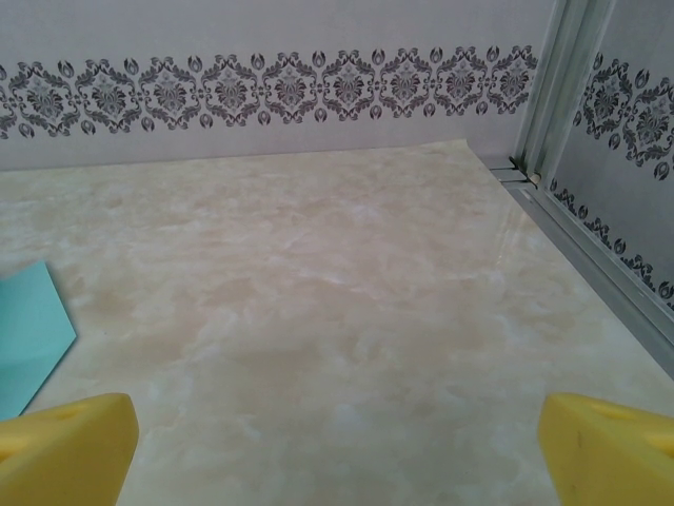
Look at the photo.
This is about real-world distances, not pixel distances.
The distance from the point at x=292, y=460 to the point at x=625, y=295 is 10.3 inches.
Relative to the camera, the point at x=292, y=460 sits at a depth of 7.9 inches.
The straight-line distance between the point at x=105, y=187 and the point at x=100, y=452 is 14.7 inches.
